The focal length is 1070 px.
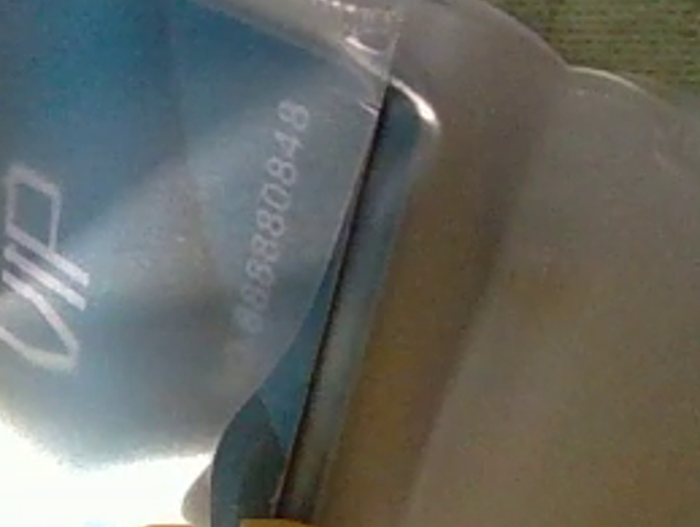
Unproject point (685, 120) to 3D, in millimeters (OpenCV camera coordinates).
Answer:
(20, -9, 68)

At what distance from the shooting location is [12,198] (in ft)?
0.32

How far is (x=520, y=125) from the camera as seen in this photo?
7.3cm

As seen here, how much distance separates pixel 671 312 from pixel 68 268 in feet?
0.17

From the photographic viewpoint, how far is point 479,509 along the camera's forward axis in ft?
0.28

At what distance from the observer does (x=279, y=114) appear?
0.08 m

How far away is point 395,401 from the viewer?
8.4 centimetres

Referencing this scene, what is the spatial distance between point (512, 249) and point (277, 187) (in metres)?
0.02

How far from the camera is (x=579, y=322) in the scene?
0.08m

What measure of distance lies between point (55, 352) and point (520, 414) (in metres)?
0.05

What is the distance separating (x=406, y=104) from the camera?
0.241ft

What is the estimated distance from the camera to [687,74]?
0.07 meters

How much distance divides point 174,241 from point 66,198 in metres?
0.01

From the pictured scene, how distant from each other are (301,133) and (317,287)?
12 mm

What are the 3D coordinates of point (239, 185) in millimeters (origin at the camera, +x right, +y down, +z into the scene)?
(-9, -6, 83)

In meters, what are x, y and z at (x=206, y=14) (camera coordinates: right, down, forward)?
(-0.011, -0.019, 0.080)

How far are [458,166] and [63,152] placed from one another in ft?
0.12

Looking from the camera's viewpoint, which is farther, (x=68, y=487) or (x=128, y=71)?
(x=68, y=487)

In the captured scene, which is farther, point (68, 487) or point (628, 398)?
point (68, 487)

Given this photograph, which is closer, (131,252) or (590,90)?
(590,90)

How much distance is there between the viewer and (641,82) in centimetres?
6.9
